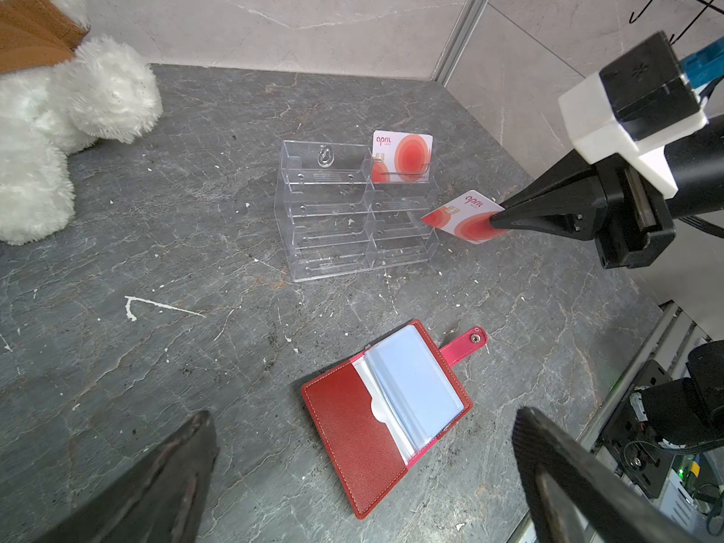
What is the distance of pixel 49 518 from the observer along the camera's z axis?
0.660 feet

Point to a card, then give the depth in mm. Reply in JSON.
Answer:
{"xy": [454, 213], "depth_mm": 251}

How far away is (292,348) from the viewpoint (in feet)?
0.995

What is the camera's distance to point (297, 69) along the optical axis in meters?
0.613

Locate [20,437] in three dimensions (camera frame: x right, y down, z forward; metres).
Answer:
(-0.230, 0.104, 0.215)

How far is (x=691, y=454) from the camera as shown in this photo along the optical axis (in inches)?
14.95

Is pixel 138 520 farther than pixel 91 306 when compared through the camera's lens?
No

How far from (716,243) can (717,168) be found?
1.753ft

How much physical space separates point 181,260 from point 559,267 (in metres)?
0.568

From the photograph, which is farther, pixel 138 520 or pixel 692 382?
pixel 692 382

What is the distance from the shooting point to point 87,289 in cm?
27.2

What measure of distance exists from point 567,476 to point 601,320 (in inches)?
20.92

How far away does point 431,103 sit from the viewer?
70.6cm

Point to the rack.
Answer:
(328, 220)

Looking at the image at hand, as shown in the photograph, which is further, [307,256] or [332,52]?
[332,52]

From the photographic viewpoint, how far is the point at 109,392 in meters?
0.241

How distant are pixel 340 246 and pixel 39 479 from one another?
300 mm

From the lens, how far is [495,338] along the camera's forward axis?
393 mm

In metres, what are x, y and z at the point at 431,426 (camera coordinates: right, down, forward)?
(0.067, 0.139, 0.297)
